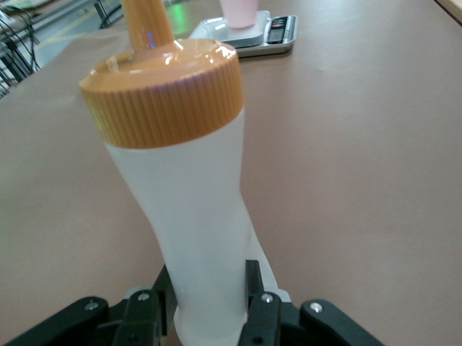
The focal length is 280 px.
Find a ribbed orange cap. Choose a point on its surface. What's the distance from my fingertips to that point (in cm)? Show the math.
Where the fingertips would meet: pixel (214, 275), depth ~ 16.4 cm
Ribbed orange cap: pixel (169, 94), depth ~ 6.9 cm
Ahead = object depth - fingertip depth = 6.9 - 16.4 = -9.5 cm
Right of the fingertips ~ -0.5 cm
Down from the fingertips ~ -8.0 cm
Total distance = sqrt(ahead**2 + right**2 + down**2) = sqrt((-9.5)**2 + (-0.5)**2 + (-8.0)**2) = 12.4 cm
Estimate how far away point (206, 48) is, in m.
0.08
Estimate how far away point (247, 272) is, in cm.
14.1
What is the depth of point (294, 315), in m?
0.11
